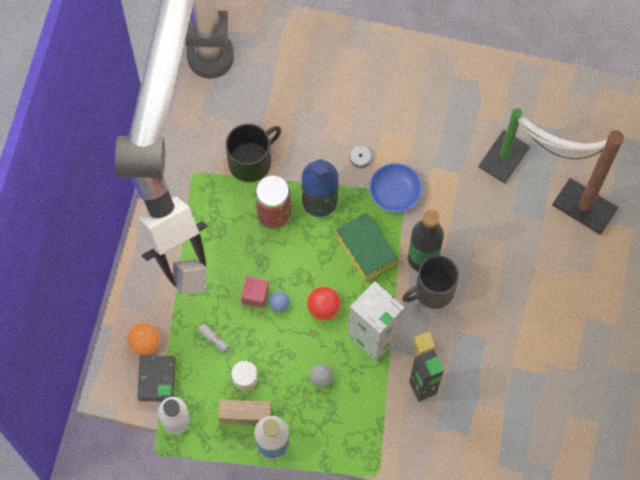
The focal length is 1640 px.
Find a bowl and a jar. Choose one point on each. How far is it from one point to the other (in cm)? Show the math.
Bowl: pixel (395, 187), depth ≈ 320.4 cm
Jar: pixel (273, 202), depth ≈ 306.3 cm
Offset in the image plane ≈ 23.6 cm
Depth offset = 320.4 - 306.3 = 14.1 cm
Total distance = √(offset in the image plane² + depth offset²) = √(23.6² + 14.1²) = 27.5 cm
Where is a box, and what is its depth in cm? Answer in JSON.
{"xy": [426, 375], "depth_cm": 290.0}
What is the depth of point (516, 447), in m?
3.041
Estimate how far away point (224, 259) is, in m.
3.158
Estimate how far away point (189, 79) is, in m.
3.282
